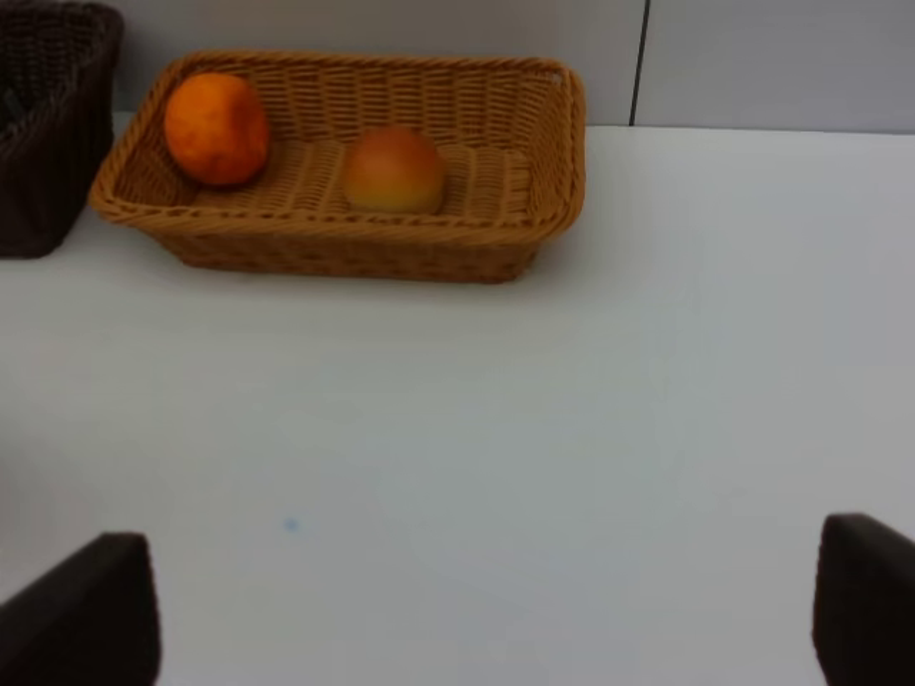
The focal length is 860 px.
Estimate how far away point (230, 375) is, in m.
0.50
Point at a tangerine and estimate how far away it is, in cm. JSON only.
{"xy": [216, 129], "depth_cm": 56.4}
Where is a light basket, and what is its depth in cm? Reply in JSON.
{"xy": [558, 157], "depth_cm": 54.8}
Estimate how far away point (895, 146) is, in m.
0.63
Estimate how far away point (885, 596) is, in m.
0.10
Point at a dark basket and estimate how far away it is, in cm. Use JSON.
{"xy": [57, 129], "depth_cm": 53.0}
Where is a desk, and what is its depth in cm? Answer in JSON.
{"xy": [572, 399], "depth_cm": 47.8}
